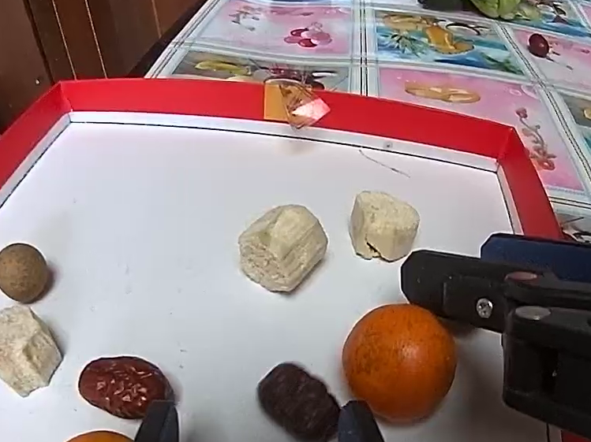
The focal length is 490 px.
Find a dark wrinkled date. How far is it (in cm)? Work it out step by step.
Position in the image: (293, 399)
Edges: (281, 426), (321, 381)
Apparent size = sqrt((321 - 281)**2 + (426 - 381)**2) = 60 px
Actual size ~ 1.7 cm
Distance from the camera = focal length * actual size / apparent size = 490 * 1.7 / 60 = 13.9 cm
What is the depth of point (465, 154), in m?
0.232
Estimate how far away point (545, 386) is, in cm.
7.2
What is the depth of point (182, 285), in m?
0.184
